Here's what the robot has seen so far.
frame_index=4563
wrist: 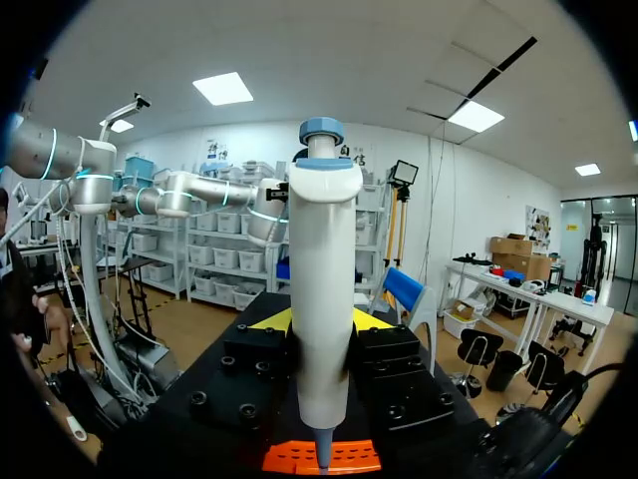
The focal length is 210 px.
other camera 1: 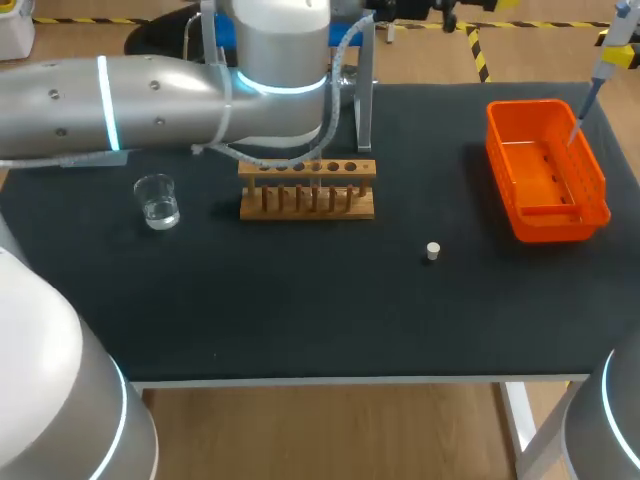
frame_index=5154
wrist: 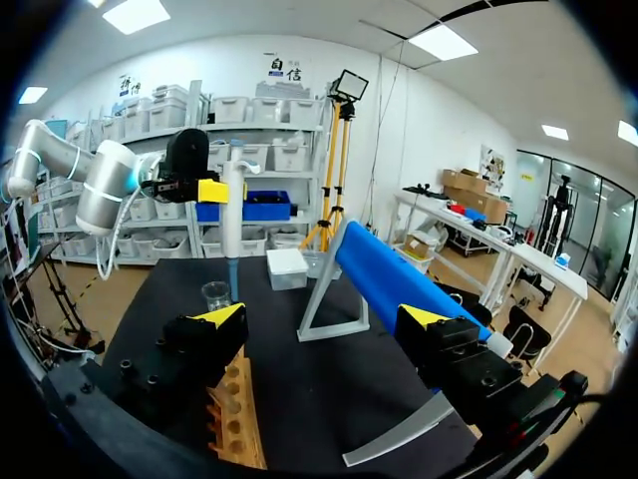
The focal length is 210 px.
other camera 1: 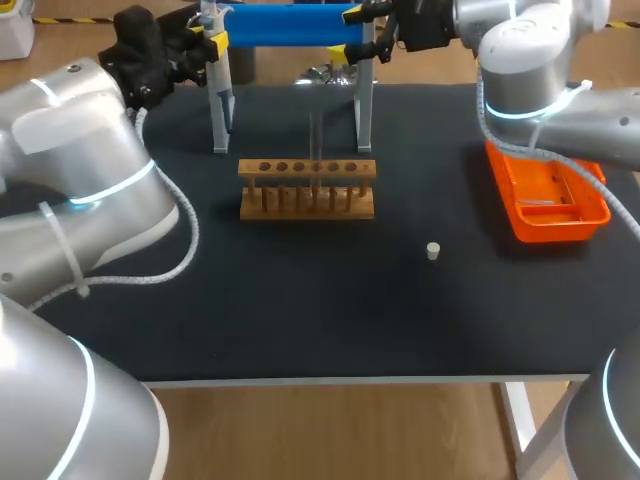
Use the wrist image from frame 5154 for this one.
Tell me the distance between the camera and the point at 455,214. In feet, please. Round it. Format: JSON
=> {"value_ft": 6}
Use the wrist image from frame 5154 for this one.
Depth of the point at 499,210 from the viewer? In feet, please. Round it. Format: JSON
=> {"value_ft": 8}
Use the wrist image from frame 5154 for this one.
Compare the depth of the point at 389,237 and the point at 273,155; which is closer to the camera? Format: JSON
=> {"value": "point at 273,155"}
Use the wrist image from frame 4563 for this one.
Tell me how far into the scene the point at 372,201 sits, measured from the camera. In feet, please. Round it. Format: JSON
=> {"value_ft": 7}
